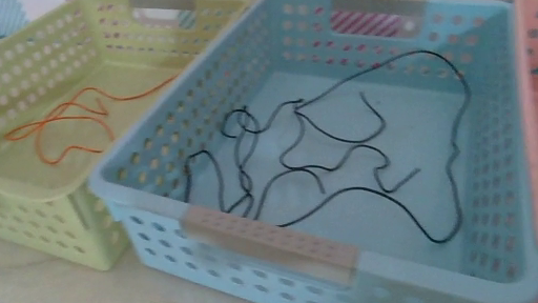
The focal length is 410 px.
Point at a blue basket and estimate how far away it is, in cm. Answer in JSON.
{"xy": [353, 269], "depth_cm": 16.3}
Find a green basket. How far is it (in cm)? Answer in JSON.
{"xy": [118, 43], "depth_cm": 48.4}
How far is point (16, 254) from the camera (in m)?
0.30
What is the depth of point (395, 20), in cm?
36.4
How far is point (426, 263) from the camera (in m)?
0.25
